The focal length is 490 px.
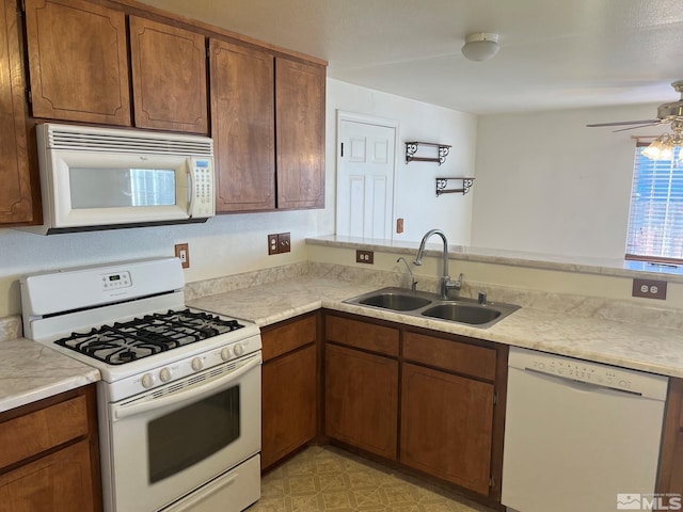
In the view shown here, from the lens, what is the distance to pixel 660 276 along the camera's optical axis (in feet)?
7.04

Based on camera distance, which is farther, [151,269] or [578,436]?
[151,269]

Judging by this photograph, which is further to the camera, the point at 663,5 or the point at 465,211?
the point at 465,211

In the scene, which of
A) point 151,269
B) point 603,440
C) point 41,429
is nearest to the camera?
point 41,429

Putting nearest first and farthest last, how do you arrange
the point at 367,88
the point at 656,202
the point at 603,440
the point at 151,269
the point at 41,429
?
the point at 41,429 < the point at 603,440 < the point at 151,269 < the point at 367,88 < the point at 656,202

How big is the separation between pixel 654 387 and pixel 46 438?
2.04 metres

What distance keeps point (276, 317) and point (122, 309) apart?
680 mm

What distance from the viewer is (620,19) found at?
2.13 m

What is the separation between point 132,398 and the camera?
1667 mm

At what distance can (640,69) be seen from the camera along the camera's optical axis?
3.05m

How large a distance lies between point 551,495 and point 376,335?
1.00 meters

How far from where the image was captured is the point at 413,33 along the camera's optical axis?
2365mm

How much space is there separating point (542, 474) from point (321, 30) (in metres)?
2.19

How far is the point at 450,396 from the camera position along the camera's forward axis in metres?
2.25

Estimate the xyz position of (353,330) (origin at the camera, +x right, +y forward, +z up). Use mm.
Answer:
(63, 2527, -381)

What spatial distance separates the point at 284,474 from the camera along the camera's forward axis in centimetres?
254

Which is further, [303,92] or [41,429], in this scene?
[303,92]

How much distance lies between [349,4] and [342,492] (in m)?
2.20

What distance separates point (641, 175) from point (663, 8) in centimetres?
304

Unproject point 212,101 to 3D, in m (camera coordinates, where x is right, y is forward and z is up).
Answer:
(-0.59, 2.26, 0.71)

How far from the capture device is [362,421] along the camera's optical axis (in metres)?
2.57

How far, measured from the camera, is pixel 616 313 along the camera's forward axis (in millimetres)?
2262

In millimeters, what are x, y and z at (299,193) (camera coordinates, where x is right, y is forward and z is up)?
(-240, 2805, 356)
